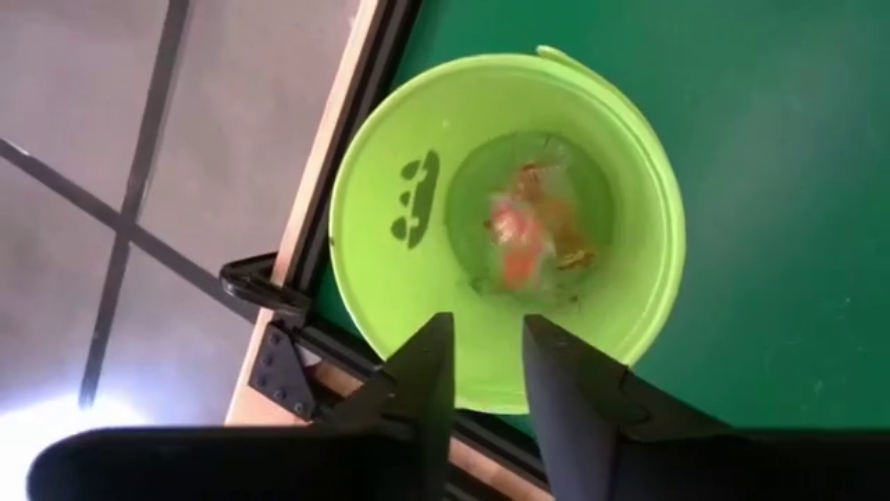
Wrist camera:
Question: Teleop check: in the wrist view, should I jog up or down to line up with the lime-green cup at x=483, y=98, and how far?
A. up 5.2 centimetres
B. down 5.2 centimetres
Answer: A

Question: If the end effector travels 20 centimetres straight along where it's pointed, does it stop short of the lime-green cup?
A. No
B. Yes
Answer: A

